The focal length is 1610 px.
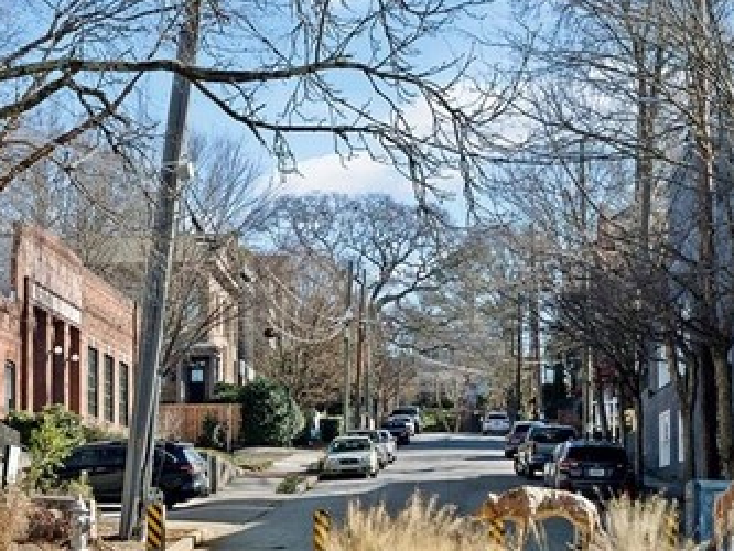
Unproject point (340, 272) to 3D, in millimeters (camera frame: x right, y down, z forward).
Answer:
(-1182, -145, 72764)

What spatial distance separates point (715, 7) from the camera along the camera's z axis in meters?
19.4

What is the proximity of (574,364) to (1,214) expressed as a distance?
42752mm

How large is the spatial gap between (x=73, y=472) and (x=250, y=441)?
98.3 ft

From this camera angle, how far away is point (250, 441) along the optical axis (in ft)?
221

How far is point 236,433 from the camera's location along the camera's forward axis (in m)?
66.5

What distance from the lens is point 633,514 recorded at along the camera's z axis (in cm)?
1417

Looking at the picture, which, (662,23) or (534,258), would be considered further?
(534,258)

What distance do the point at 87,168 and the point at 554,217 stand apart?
49.5 ft

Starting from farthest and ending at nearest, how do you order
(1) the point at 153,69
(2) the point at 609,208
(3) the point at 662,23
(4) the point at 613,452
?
(4) the point at 613,452 → (2) the point at 609,208 → (3) the point at 662,23 → (1) the point at 153,69

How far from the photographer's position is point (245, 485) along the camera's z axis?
47.6 metres

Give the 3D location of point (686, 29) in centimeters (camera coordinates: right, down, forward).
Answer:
(369, -284, 1854)

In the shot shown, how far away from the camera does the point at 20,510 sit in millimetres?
21608

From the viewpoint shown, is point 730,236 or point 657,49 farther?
point 730,236

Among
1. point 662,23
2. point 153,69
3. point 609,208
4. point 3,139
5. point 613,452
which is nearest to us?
point 153,69

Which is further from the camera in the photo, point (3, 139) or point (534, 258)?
point (534, 258)

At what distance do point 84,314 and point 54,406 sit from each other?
6521mm

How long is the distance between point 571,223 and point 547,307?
5736 millimetres

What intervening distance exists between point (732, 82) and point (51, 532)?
1164cm

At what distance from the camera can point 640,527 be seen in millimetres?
13332

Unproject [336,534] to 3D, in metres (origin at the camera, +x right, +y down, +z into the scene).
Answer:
(-0.28, 2.38, 14.80)

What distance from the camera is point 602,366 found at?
44.8 metres

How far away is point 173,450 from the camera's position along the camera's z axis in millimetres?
38844
